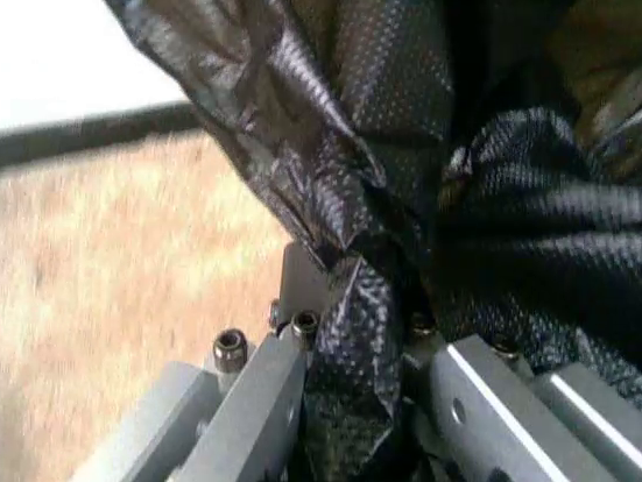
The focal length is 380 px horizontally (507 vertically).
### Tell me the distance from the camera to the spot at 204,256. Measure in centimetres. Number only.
49

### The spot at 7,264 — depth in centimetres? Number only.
48

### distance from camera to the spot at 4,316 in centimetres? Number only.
45

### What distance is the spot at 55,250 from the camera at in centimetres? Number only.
49

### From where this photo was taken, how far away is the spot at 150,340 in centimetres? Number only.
45

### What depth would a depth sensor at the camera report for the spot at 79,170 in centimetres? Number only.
53

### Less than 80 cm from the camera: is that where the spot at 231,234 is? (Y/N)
Y.

